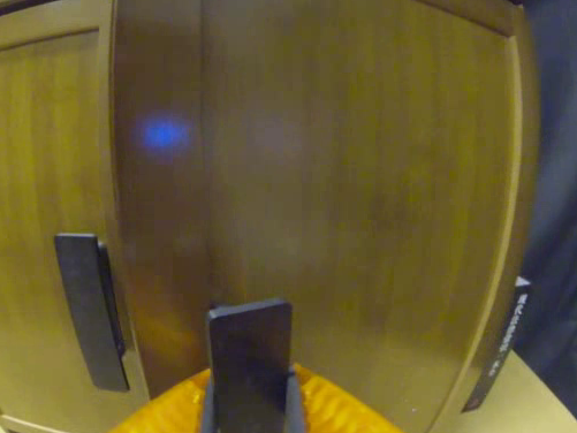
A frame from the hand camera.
Is the spot at pixel x=235, y=144 less than 7.7 cm away from where the picture was taken? True or false?
Answer:
false
How far into the scene is the spot at pixel x=414, y=297, counting from the camera?
Answer:
Its depth is about 18.6 cm.
please estimate depth for the spot at pixel x=361, y=182
Answer:
Around 15.6 cm.
